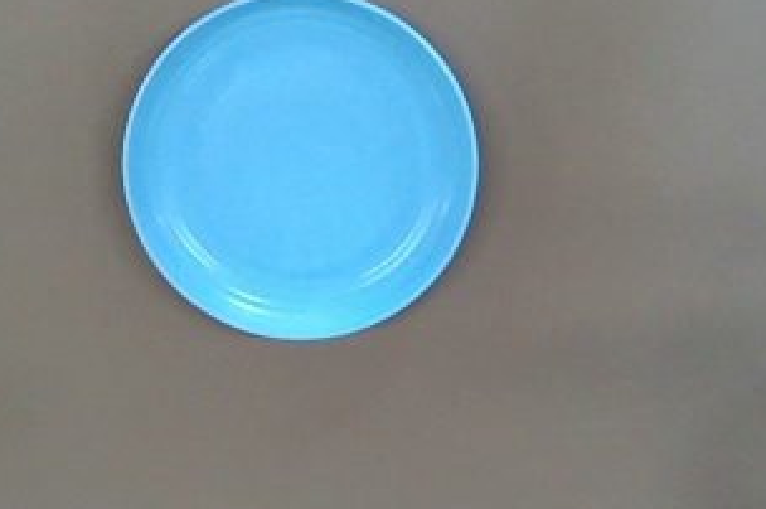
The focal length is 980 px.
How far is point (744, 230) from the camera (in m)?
0.580
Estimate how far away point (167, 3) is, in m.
0.549
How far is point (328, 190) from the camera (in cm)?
56.9
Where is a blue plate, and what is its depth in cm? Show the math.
Pixel: (301, 144)
Opposite edges: (124, 165), (477, 165)
Size in the image = 477 - 124 = 353 px
True size ≈ 20.1 cm
Depth = focal length × true size / size in the image = 980 × 20.1 / 353 = 55.8 cm
